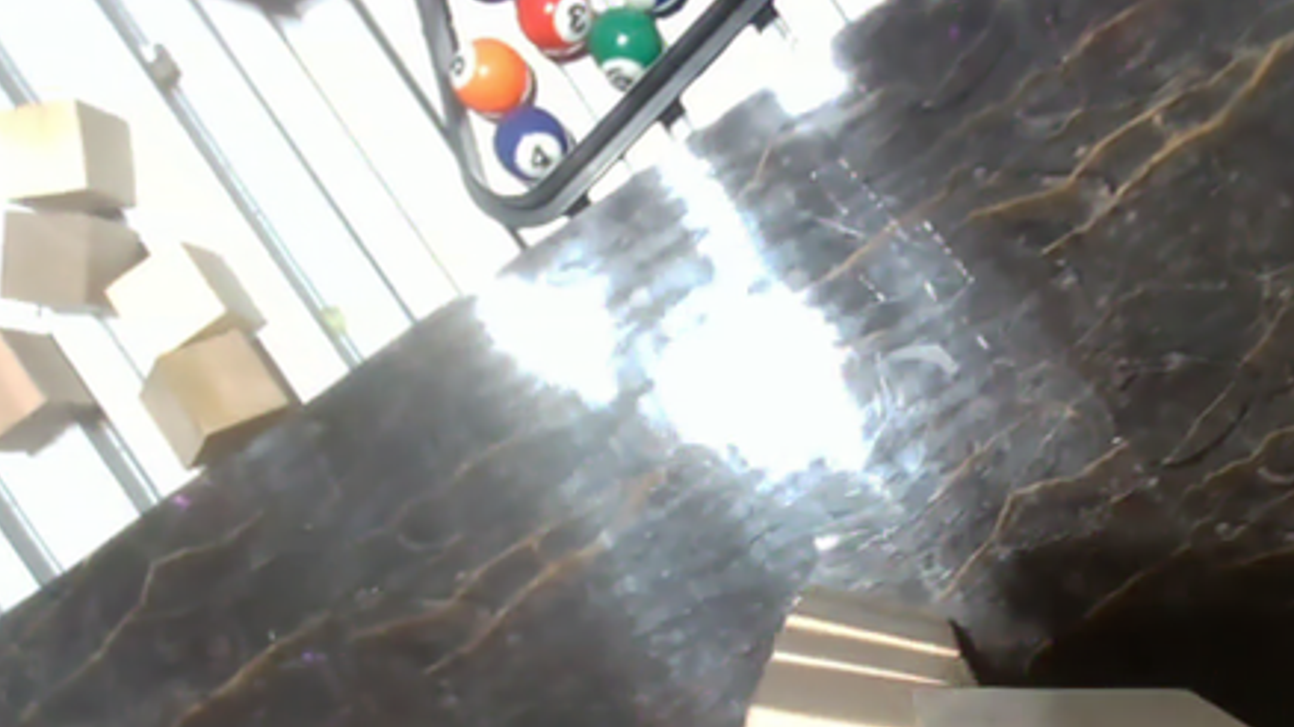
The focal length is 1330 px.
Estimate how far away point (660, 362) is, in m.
0.46
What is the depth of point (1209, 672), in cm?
45.9
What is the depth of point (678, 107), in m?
0.46
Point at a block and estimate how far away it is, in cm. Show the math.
Location: (63, 137)
Opposite edges: (64, 101), (64, 208)
Apparent span = 208 − 101 = 107 px
True span ≈ 3.4 cm
Depth = focal length × true span ÷ apparent span = 1330 × 3.4 ÷ 107 = 42.3 cm
